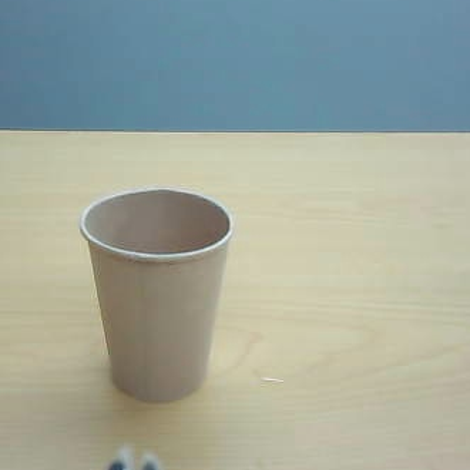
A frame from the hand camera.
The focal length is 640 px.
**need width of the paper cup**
Something like 6.1 centimetres.

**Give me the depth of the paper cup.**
Approximately 29.6 centimetres.

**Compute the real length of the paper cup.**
About 11.0 centimetres.

